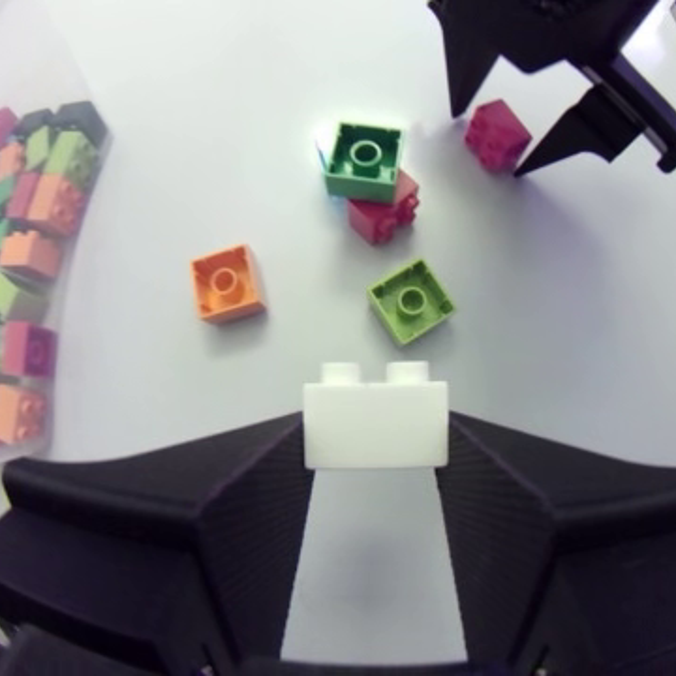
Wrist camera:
- Need to know how long the white brick seen at (376, 406) is before moving on. Give it in mm. Roughly is fine.
- 33 millimetres
- How far is the white brick seen at (376, 406) from me, looking through this camera? Give it in mm. Roughly is fine.
- 95 millimetres
